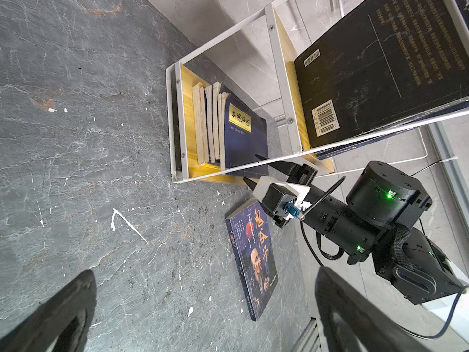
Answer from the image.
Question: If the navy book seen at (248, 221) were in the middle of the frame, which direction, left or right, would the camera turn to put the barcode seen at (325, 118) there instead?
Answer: Right.

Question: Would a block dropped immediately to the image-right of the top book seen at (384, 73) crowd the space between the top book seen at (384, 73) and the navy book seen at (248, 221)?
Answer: No.

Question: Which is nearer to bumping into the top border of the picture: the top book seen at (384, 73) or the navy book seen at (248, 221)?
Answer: The top book.

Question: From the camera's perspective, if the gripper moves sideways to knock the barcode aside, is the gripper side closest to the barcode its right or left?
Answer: Right.

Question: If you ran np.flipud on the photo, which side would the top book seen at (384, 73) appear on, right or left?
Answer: Right.

